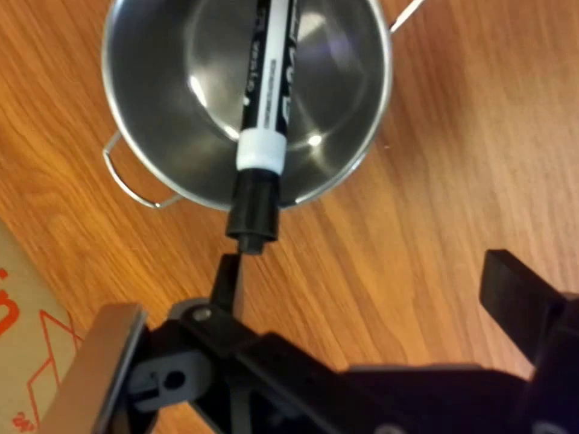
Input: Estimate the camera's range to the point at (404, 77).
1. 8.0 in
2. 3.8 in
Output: 1
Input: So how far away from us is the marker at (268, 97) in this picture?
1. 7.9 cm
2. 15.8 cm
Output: 2
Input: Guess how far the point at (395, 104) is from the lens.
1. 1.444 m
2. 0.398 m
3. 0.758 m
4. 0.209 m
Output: 4
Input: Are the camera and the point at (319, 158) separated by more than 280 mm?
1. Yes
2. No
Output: 2
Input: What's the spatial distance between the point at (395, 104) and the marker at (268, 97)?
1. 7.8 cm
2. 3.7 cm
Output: 1
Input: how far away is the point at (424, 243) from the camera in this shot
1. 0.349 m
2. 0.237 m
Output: 2
